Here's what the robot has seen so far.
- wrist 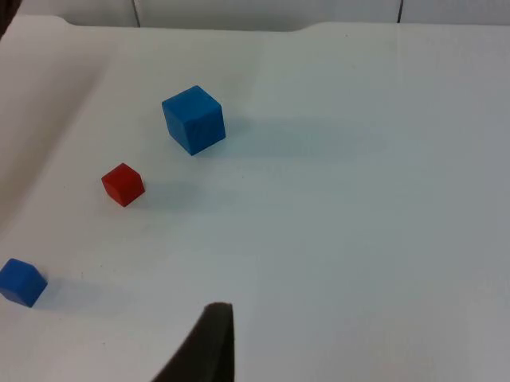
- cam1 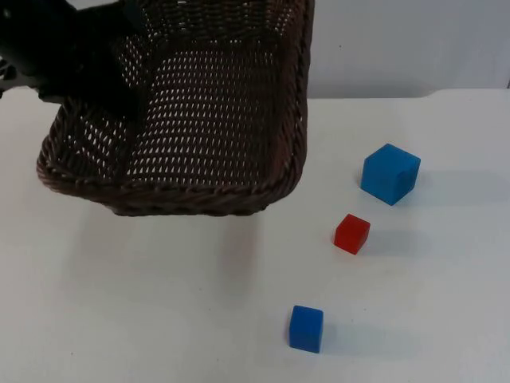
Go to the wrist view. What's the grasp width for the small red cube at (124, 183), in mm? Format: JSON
{"result_mm": 38}

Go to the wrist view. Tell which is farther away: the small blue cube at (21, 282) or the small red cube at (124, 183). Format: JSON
{"result": "small red cube"}

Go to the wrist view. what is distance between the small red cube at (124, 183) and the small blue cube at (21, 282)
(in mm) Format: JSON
{"result_mm": 133}

